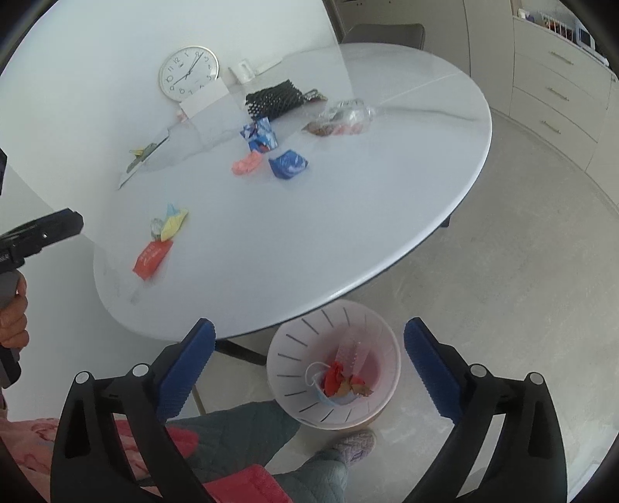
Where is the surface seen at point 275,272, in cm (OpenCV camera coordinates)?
(-3.6, 1.9, 25.9)

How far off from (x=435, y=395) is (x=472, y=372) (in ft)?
0.059

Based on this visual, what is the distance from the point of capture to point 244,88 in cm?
71.6

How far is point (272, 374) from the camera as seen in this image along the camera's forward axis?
0.429 metres

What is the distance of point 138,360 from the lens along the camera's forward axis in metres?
0.800

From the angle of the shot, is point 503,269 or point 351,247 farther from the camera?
point 503,269

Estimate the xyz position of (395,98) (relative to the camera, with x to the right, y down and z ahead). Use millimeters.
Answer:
(169, -305, 368)

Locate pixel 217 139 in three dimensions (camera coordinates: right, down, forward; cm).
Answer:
(-22.3, -28.4, 50.8)

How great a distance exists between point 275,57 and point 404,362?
4.655 ft

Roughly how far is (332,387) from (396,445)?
0.541 meters

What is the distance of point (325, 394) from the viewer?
454 millimetres

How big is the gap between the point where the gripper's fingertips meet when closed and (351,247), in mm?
131

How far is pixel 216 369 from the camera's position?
102.1cm

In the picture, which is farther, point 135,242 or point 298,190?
point 135,242

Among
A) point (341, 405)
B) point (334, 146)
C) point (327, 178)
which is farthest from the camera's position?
point (341, 405)

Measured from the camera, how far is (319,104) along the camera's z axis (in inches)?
17.10

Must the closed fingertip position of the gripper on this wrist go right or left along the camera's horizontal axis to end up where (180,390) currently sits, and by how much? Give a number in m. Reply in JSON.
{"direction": "left", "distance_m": 0.050}

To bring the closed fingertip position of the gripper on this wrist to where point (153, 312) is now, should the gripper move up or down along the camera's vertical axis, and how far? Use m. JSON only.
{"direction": "down", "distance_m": 0.048}

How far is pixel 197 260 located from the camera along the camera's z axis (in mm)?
313

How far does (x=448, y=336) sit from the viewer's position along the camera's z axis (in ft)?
2.579

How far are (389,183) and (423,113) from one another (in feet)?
0.627

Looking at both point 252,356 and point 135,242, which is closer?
point 135,242

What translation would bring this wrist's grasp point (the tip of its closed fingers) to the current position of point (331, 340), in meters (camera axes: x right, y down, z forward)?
(0.054, 0.166, 0.415)

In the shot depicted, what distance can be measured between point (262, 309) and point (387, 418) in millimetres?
808

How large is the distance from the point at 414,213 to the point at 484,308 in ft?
2.806

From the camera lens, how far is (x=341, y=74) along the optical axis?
0.506 m

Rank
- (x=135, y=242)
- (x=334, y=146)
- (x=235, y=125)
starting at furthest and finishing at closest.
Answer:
1. (x=235, y=125)
2. (x=135, y=242)
3. (x=334, y=146)
